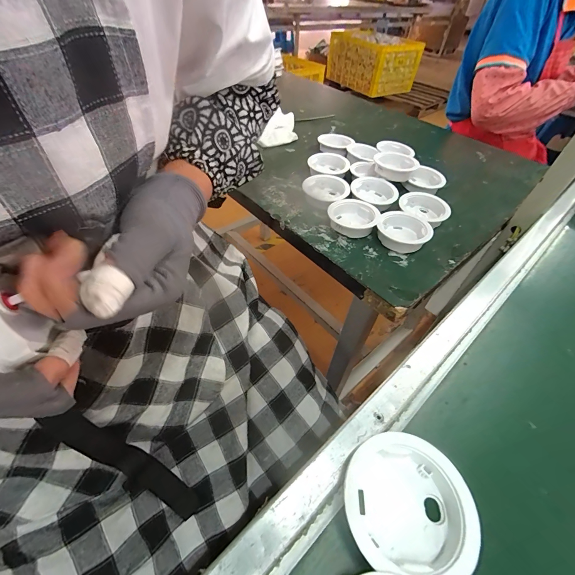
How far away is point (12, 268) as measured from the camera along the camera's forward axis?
18.6 centimetres

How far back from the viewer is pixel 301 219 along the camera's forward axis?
1.402 feet

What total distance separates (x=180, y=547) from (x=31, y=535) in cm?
13.5

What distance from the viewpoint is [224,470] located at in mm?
335

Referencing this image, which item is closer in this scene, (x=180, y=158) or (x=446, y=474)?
(x=446, y=474)

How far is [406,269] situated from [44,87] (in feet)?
1.188

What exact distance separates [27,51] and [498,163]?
0.746 meters

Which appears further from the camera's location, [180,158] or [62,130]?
[180,158]

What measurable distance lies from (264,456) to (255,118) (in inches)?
15.32

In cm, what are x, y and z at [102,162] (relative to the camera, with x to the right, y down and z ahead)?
(-10.4, -7.1, 16.3)

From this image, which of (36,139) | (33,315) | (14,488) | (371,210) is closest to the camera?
(36,139)

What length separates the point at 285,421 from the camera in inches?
14.09

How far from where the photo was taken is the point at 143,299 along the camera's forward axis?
18.0 cm

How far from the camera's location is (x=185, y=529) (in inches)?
12.36

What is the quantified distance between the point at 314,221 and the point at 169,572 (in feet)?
1.432

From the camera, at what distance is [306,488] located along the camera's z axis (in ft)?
0.582

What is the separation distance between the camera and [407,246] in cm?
38.2

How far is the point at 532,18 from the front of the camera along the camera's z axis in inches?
25.75

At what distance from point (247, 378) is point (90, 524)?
0.188 meters

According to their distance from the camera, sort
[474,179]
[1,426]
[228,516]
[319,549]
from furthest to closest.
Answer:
[474,179] → [228,516] → [1,426] → [319,549]

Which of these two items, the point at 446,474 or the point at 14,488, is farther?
the point at 14,488

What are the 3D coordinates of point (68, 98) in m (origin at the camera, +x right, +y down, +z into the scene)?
(-0.104, -0.090, 0.137)

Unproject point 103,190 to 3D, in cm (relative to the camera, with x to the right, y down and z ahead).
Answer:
(-10.8, -5.7, 17.0)
